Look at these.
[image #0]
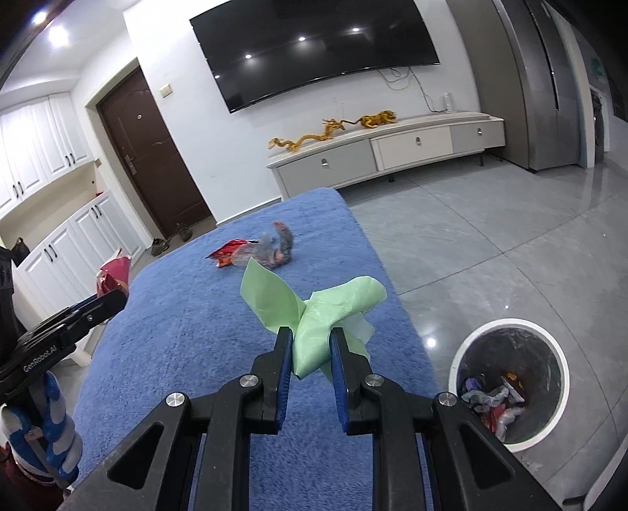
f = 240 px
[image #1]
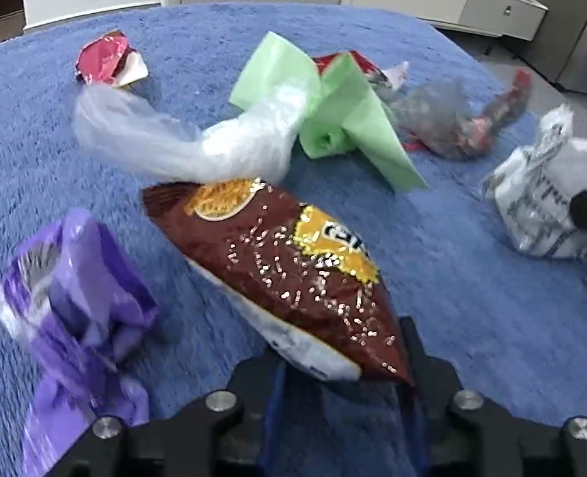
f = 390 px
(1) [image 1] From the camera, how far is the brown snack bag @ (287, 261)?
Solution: 10.4 centimetres
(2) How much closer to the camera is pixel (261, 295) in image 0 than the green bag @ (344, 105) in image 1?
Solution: 3.4 centimetres
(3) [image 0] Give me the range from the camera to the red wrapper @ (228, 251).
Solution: 37.1 centimetres
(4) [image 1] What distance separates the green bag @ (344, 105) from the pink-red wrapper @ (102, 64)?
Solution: 15.1 centimetres
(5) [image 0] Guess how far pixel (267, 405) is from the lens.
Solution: 6.8 centimetres
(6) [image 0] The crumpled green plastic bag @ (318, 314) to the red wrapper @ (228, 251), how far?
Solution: 28.5 centimetres
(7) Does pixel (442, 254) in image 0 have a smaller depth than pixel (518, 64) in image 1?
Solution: yes
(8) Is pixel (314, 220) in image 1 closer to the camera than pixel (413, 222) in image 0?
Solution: yes
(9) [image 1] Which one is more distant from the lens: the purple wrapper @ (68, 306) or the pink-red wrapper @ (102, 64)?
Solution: the pink-red wrapper
